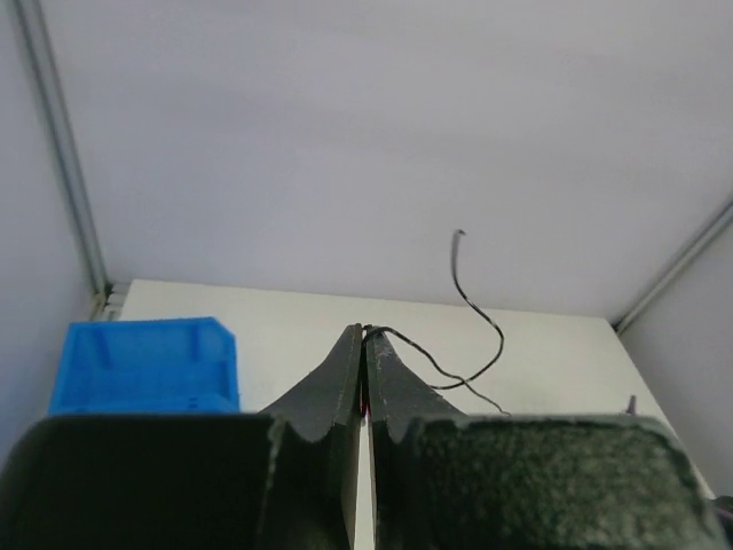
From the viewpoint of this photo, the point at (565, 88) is 69.9 centimetres away.
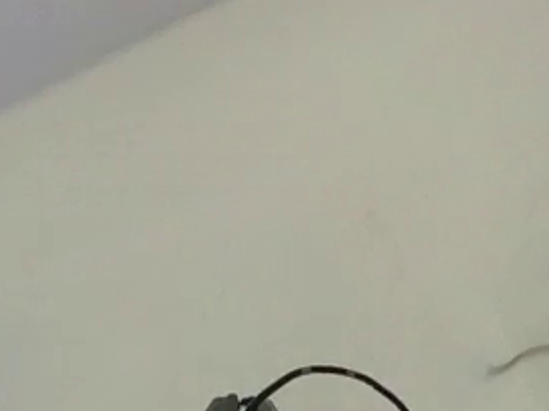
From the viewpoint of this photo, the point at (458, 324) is 50.9 centimetres away.
